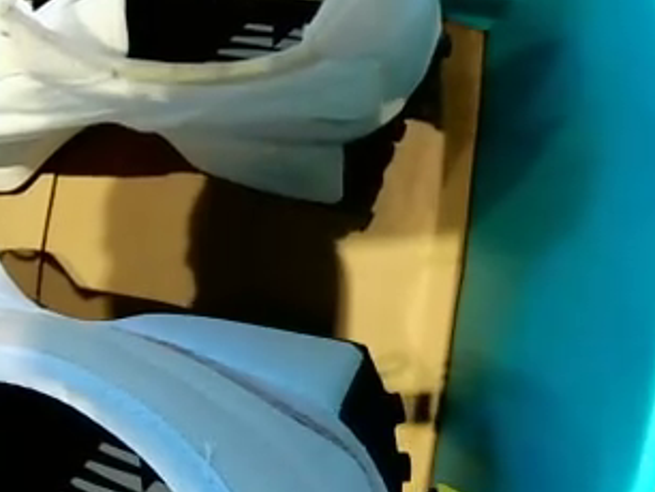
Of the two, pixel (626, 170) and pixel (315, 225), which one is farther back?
Pixel (315, 225).
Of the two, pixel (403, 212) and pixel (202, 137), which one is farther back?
Pixel (403, 212).
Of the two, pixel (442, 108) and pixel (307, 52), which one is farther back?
Pixel (442, 108).
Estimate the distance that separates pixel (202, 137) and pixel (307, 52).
Approx. 7.6 centimetres.
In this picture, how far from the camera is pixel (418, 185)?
Approx. 21.1 centimetres.
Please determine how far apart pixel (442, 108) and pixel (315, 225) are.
Approx. 8.6 centimetres.
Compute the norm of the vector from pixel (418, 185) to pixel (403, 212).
Approx. 1.6 centimetres.
